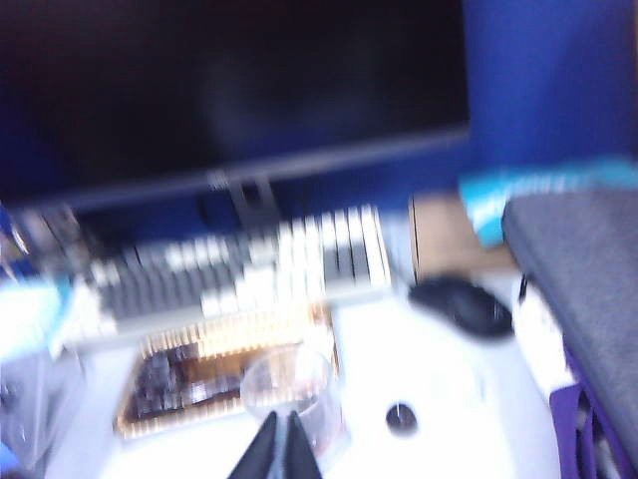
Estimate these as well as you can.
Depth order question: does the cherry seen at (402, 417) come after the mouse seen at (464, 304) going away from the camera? no
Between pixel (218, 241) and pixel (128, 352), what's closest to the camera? pixel (128, 352)
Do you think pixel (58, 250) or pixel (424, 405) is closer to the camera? pixel (424, 405)
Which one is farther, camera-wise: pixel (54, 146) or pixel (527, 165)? pixel (527, 165)
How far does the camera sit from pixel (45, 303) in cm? roughly 65.3 centimeters
